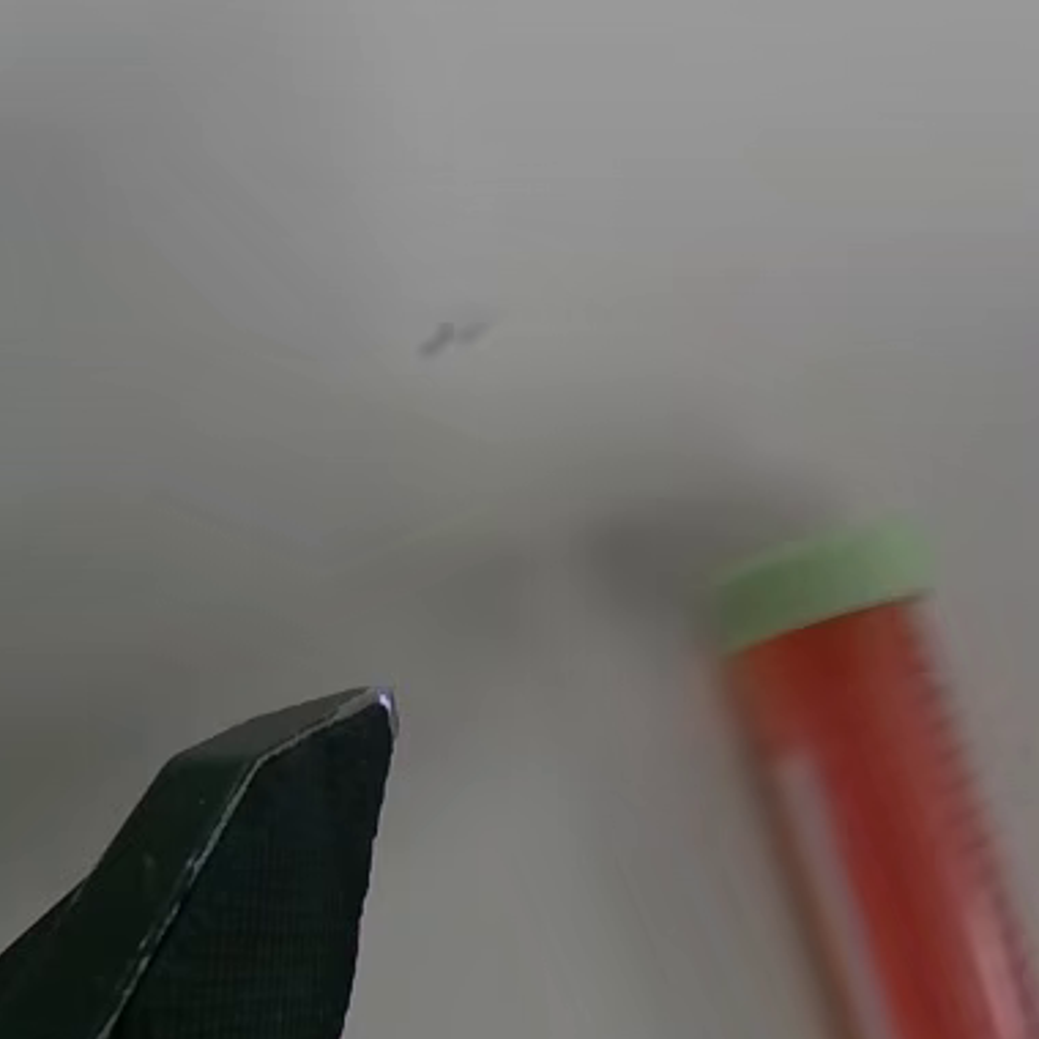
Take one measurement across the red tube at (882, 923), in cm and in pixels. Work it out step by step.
Physical span ≈ 3.2 cm
Edges: (812, 943), (1007, 888)
Span in pixels = √((1007 - 812)² + (943 - 888)²) = 203 px
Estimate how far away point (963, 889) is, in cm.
15.8
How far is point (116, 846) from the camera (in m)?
0.068
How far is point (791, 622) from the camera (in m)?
0.158
